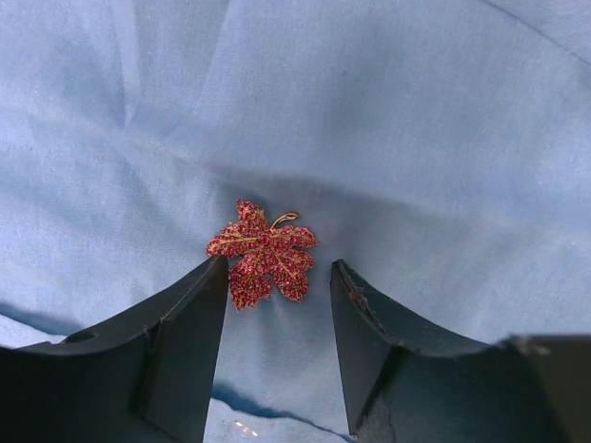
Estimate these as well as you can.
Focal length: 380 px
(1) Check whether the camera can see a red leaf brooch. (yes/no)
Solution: Yes
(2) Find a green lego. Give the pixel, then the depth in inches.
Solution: Not in frame
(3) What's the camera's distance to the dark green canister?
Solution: Dark green canister not visible
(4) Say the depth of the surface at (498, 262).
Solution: 5.5 inches
